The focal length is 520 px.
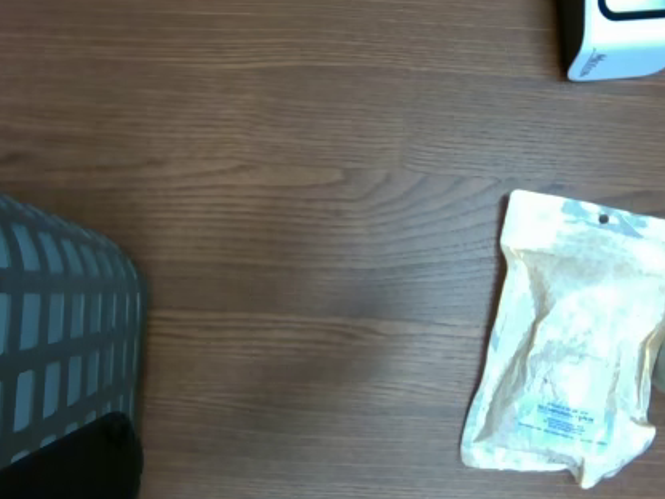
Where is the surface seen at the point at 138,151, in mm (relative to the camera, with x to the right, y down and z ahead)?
(-156, -80, 450)

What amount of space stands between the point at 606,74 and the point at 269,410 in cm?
39.7

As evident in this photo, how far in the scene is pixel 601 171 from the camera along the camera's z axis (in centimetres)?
42.1

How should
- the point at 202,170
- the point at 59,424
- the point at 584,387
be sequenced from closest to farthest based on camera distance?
the point at 59,424 < the point at 584,387 < the point at 202,170

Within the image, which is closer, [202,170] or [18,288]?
[18,288]

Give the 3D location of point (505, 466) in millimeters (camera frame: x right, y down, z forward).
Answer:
(141, 177, 403)

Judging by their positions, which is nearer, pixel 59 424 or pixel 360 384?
pixel 59 424

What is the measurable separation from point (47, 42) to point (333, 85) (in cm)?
23.6

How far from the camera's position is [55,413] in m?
0.28

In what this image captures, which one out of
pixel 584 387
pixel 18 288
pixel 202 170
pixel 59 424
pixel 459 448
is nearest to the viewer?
pixel 18 288

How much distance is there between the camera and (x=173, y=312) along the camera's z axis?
0.44 metres

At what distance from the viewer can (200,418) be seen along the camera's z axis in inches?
17.05

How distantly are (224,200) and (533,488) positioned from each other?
0.35 metres

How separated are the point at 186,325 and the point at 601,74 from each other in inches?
15.88

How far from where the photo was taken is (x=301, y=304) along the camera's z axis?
1.419 feet

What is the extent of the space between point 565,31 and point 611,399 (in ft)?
1.00

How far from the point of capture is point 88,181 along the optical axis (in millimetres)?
452

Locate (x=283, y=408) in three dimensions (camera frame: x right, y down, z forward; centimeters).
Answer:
(-3.9, 12.9, 42.8)

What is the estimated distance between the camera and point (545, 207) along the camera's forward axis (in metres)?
0.41

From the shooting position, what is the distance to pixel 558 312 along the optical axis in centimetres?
39.1

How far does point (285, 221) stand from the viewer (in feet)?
1.44

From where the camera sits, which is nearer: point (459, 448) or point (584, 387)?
point (584, 387)

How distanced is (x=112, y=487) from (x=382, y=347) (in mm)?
343
